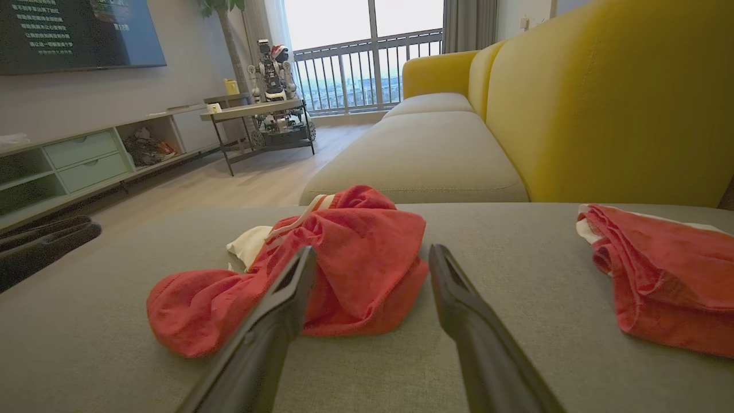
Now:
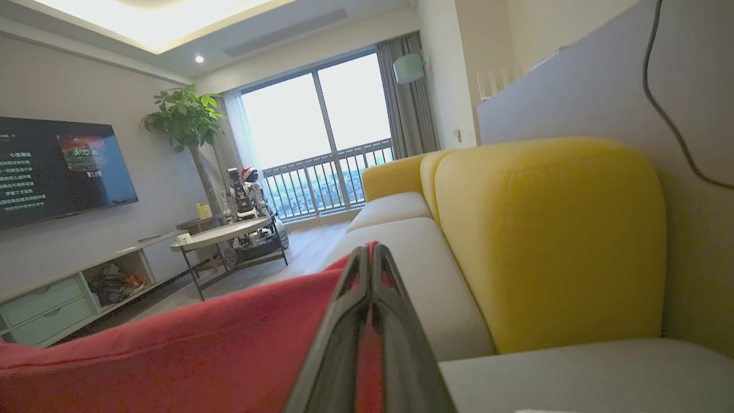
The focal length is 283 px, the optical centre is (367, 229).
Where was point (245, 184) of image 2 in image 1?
[275, 62]
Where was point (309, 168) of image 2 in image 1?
[344, 56]
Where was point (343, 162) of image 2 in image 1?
[382, 52]
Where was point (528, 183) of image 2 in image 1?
[633, 15]
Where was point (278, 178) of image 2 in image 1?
[310, 63]
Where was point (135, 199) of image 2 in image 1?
[163, 63]
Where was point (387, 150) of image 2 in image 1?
[435, 45]
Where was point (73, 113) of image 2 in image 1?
out of view
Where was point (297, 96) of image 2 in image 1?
out of view
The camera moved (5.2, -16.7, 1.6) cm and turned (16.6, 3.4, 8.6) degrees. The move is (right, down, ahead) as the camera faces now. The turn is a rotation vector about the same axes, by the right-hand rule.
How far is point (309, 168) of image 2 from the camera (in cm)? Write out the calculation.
In image 1: (344, 56)
Lens distortion: small
With the camera's turn undone = (344, 56) rotated by (-16.6, -3.4, -8.6) degrees = (313, 159)
Disparity in y = 159 - 168 = -9 px, too small to triangulate
Depth by eye ≈ 417.0 cm
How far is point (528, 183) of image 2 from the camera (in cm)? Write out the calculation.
In image 1: (633, 15)
Lens distortion: too large to triangulate
Depth by eye ≈ 48.6 cm
